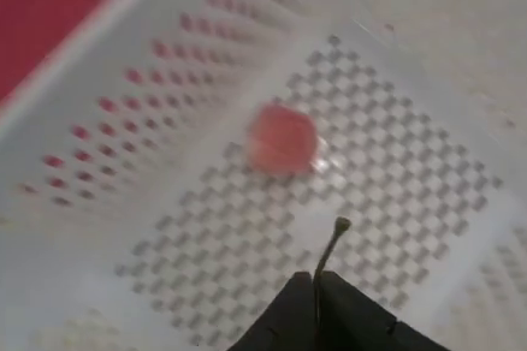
The horizontal direction the pink fruit near (x=284, y=137) must move in the image to reach the white tub near (x=456, y=299) is right.
The vertical direction in the picture that takes the white tub near (x=456, y=299) to the pink fruit near (x=284, y=137) is up.
